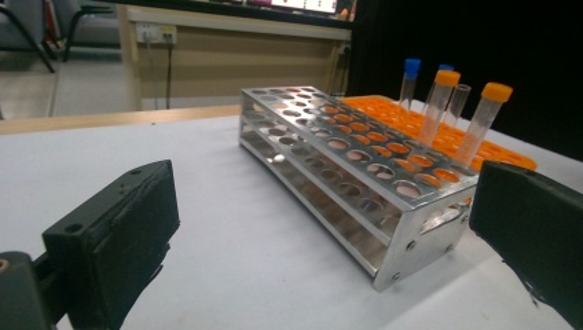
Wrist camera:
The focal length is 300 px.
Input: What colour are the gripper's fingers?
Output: Black
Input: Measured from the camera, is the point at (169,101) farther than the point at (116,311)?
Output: Yes
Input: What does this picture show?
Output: A shiny metal test tube rack stands on a white table between two black gripper fingers, with an orange rack holding several tubes behind it.
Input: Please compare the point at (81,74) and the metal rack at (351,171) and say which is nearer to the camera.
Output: The metal rack at (351,171)
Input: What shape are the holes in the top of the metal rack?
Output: Round
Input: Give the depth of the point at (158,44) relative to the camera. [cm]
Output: About 139.4cm
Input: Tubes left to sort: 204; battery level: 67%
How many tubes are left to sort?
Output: There are 204 tubes left to sort.
